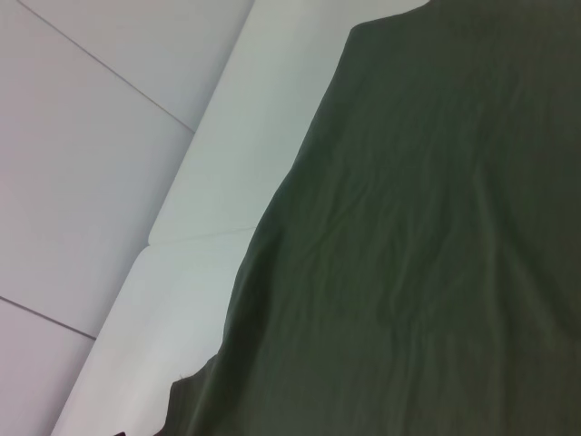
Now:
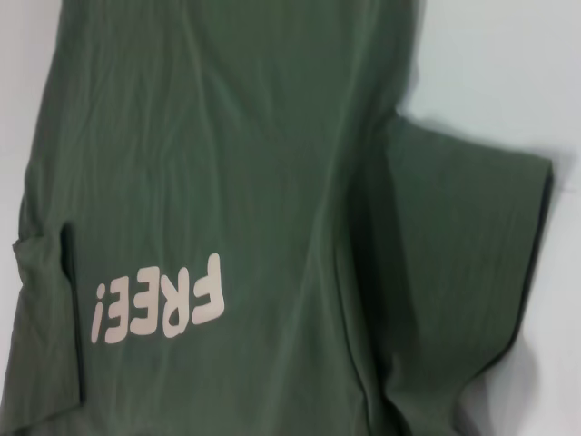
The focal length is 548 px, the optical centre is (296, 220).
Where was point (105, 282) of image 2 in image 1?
out of view
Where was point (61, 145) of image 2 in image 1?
[282, 253]
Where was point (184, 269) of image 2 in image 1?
out of view
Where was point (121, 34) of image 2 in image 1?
[384, 166]
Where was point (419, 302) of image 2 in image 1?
out of view
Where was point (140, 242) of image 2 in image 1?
[367, 414]
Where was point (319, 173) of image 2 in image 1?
out of view
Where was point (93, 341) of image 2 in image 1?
out of view
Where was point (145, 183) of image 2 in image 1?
[387, 343]
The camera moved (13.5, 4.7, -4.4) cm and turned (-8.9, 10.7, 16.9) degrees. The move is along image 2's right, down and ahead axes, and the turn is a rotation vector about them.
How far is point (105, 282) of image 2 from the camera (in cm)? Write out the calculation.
Same point in image 1: out of view, so can't triangulate
Depth: about 48.9 cm
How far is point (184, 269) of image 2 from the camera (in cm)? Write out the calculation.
Same point in image 1: out of view, so can't triangulate
Depth: about 41.5 cm
